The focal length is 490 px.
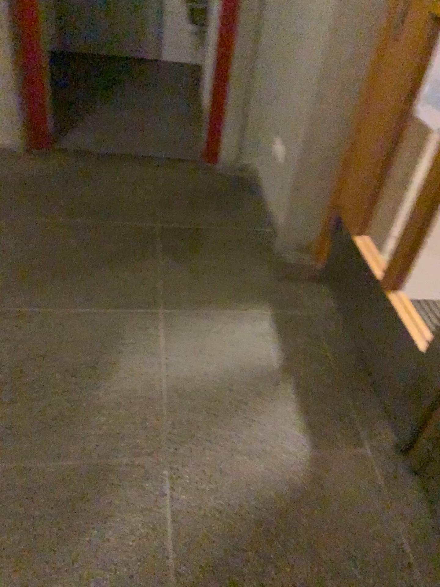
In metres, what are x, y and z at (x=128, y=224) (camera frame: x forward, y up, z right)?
(2.55, 0.33, -0.47)

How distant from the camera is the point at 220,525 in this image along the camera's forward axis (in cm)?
139

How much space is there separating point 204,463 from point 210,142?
2.20 metres

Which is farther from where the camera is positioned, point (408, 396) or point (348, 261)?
point (348, 261)

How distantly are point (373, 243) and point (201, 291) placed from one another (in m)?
0.91

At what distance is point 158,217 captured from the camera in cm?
264

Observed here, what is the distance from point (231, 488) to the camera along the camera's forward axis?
1.48 meters

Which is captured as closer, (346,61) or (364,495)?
(364,495)

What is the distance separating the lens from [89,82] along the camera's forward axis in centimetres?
420

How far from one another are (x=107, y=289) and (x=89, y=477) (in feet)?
2.90

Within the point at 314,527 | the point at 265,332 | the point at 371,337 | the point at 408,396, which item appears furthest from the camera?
the point at 265,332

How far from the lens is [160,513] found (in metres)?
1.39

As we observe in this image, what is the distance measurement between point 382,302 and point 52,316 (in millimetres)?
1278

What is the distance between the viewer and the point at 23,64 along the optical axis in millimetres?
2758

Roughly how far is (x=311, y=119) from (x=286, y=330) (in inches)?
36.2

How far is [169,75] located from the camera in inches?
181

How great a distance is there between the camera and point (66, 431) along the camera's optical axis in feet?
5.10

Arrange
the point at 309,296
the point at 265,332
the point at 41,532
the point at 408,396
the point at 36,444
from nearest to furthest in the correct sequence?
1. the point at 41,532
2. the point at 36,444
3. the point at 408,396
4. the point at 265,332
5. the point at 309,296

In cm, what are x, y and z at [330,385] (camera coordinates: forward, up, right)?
(186, -37, 42)

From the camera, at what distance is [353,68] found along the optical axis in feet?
6.40

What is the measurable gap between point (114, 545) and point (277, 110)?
226 cm

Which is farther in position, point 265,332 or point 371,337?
point 265,332

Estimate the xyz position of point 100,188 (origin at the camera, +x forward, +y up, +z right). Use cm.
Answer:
(281, 57, -68)
